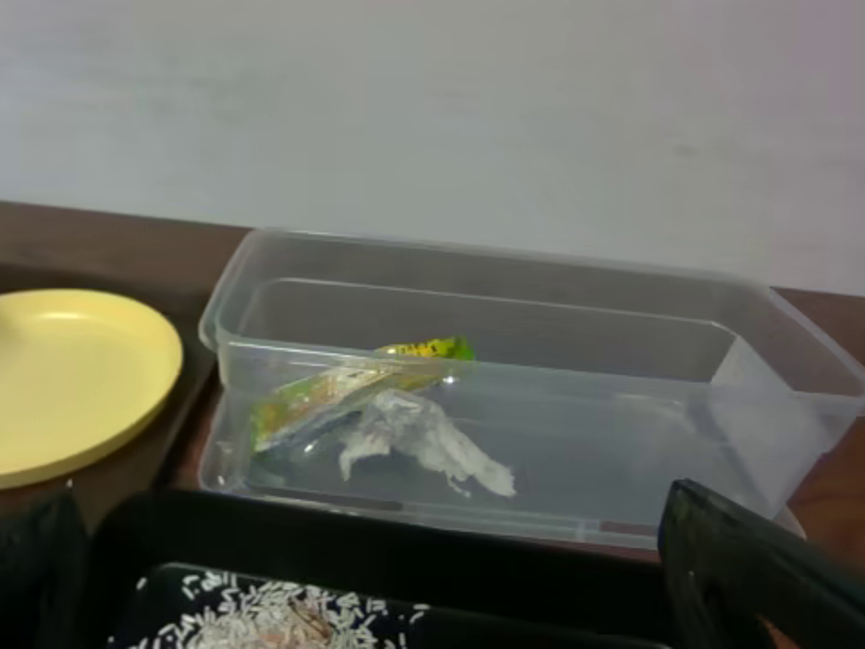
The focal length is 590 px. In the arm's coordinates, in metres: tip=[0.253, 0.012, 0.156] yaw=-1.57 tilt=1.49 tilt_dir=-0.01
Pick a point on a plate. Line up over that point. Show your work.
Plate: pixel (38, 368)
Going straight down, the gripper lands: below the image
Offset right in the image ≈ -0.198 m
Offset up in the image ≈ 0.245 m
Image right, in the arm's axes = (cos(yaw), sin(yaw)) = (cos(-1.57), sin(-1.57)) = (0.001, -1.000)
Image up, in the arm's axes = (-sin(yaw), cos(yaw)) = (1.000, 0.001)
Move = offset right × image right + offset up × image up = -0.198 × (0.001, -1.000) + 0.245 × (1.000, 0.001) = (0.245, 0.198) m
Target = tip + move = (0.253, 0.012) + (0.245, 0.198) = (0.498, 0.210) m
Length of the move = √(0.245² + 0.198²) = 0.315 m
Lined up to begin with (within 0.02 m)? 0.315 ≥ 0.02, so no
